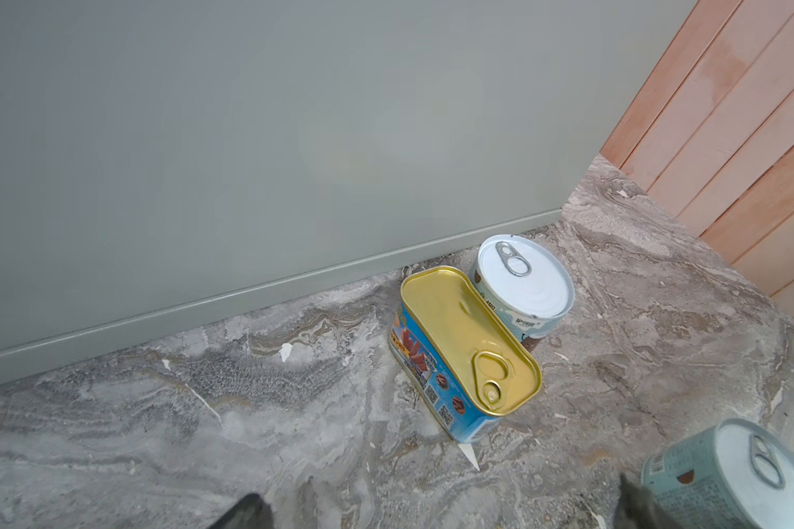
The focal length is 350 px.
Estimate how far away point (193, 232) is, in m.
0.17
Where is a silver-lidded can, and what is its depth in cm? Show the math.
Location: (521, 280)
Edges: (483, 241), (559, 322)
Size in pixels = sqrt((559 - 483)^2 + (322 - 241)^2) = 111 px
Real size: about 7.7 cm
Distance = focal length * real size / size in pixels = 350 * 7.7 / 111 = 24.3 cm
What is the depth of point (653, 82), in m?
0.62
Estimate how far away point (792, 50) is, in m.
0.49
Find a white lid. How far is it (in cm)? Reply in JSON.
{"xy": [786, 511], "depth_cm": 20.0}
